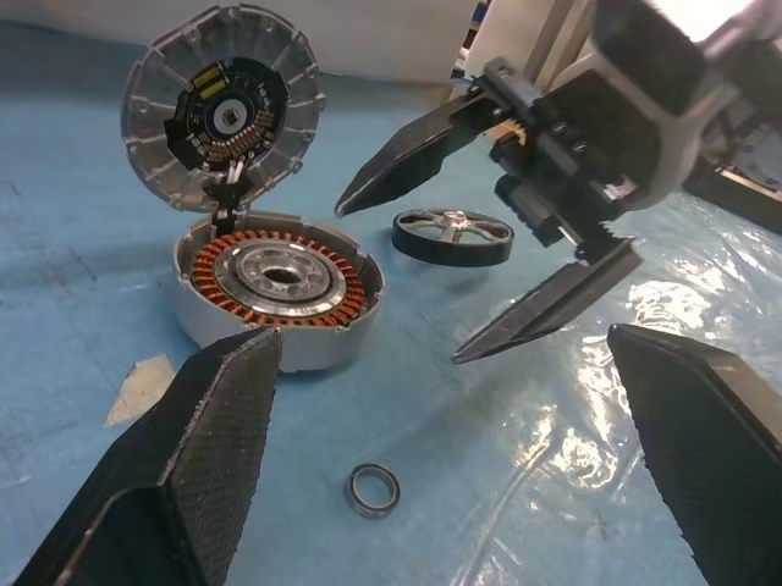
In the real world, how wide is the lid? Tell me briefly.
Just about 8.8 cm.
